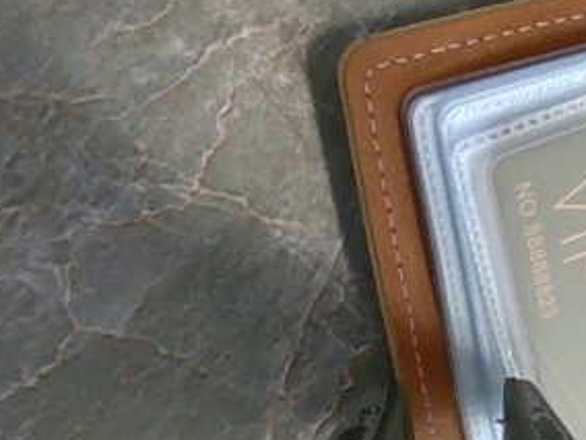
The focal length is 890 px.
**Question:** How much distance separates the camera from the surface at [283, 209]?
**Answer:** 0.135 metres.

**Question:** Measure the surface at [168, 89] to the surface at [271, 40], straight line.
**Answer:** Estimated: 0.016 metres.

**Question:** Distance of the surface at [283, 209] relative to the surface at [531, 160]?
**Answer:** Estimated: 0.038 metres.

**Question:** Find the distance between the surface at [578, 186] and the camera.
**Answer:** 0.133 metres.

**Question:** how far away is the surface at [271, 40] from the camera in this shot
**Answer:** 0.128 metres.

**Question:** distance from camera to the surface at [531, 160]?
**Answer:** Maybe 0.131 metres.

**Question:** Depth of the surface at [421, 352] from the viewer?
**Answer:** Maybe 0.141 metres.

